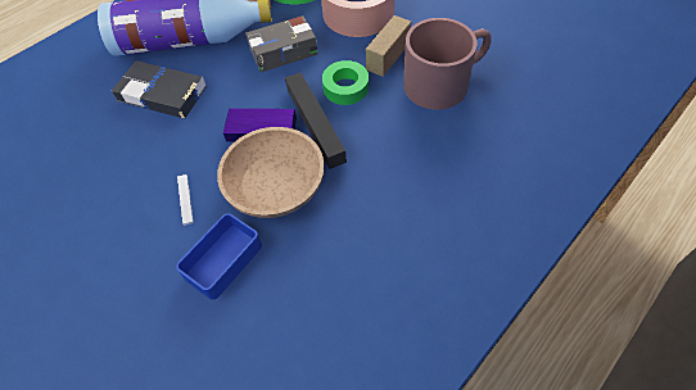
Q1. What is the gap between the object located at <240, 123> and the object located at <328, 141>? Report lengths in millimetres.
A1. 6

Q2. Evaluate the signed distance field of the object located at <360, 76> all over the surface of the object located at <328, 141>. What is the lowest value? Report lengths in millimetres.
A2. 18

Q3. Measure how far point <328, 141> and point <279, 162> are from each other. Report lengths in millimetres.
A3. 60

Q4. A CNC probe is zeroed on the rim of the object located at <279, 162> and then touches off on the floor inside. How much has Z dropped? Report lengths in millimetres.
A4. 25

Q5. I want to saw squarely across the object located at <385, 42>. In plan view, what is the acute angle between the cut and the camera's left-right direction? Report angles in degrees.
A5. 36

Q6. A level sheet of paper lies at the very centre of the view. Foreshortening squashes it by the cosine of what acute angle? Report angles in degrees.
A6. 32

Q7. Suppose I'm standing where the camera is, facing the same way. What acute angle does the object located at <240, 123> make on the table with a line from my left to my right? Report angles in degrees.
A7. 3

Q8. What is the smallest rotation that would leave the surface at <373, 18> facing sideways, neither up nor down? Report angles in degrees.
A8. 0

